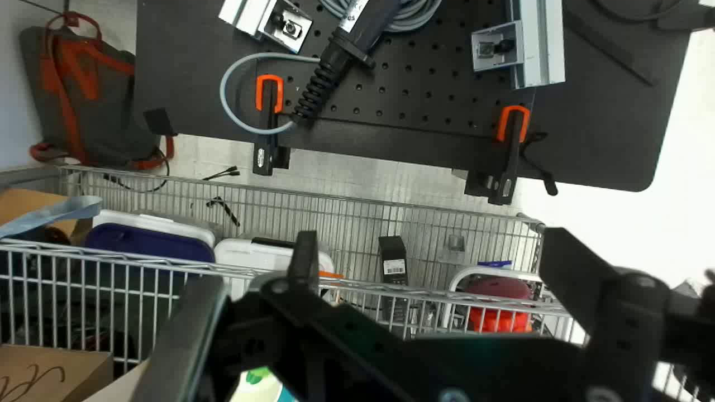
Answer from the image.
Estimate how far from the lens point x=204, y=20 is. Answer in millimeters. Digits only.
453
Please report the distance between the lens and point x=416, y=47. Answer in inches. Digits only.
17.5
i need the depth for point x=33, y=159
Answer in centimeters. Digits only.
110.1
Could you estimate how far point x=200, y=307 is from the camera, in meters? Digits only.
0.104
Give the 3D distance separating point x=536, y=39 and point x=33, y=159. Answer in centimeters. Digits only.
125.7
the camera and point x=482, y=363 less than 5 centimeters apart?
no
